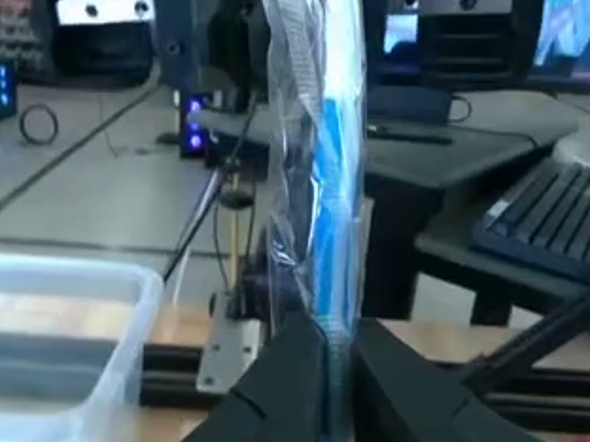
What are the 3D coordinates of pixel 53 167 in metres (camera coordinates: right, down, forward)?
(-1.476, -0.329, 3.701)

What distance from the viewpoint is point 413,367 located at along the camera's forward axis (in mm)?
84

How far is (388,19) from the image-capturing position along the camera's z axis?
0.228 meters

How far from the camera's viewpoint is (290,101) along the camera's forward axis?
11.0 centimetres

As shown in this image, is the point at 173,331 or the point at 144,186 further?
the point at 144,186

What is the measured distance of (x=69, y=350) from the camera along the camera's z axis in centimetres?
49.2

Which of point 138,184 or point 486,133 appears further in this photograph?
point 138,184

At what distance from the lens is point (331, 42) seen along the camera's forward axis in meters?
0.100

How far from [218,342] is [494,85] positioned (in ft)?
1.368

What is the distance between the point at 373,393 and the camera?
0.081m

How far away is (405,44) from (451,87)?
0.024 m

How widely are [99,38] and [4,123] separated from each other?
4.731 m

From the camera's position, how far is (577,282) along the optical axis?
680mm

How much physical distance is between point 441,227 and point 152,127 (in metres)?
4.027

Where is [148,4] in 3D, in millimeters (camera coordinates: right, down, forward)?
(-56, -83, 234)

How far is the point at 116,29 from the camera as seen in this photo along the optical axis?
0.790 ft

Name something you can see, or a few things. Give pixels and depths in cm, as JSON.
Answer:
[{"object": "wrapped toothbrush", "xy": [309, 116], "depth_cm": 10.5}]

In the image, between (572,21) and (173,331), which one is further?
(572,21)
